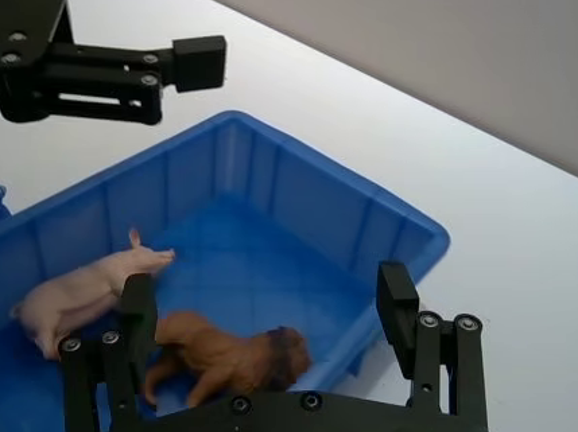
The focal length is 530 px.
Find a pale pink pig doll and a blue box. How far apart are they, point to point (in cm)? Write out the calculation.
Pale pink pig doll: pixel (72, 300), depth ≈ 29.1 cm
Blue box: pixel (278, 233), depth ≈ 38.4 cm
Gap across the image ≈ 12.0 cm
Depth gap = 38.4 − 29.1 = 9.3 cm
Straight-line distance = √(gap across the image² + depth gap²) = √(12.0² + 9.3²) = 15.2 cm
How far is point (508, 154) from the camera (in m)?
0.501
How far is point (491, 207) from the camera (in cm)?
43.7
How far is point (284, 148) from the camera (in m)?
0.359
